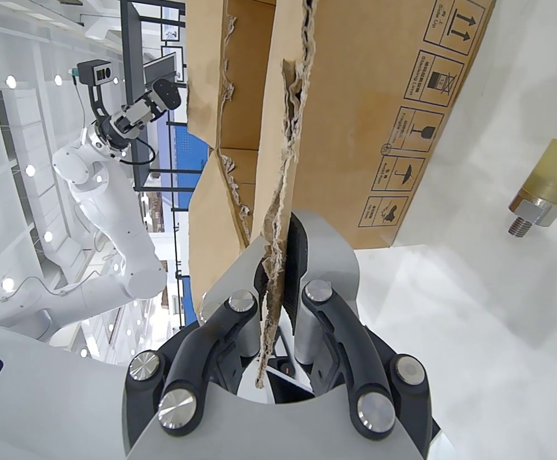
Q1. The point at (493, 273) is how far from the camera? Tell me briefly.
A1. The point at (493, 273) sits about 184mm away.

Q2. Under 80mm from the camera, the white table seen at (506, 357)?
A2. no

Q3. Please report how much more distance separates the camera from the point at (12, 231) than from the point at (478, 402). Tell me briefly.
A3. That's about 3945mm.

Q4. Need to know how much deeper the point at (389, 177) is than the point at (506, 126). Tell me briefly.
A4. Roughly 59mm farther from the camera.

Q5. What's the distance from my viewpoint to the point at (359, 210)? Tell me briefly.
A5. Close to 238mm.

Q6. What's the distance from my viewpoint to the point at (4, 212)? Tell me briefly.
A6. The camera is 3978mm from the point at (4, 212).

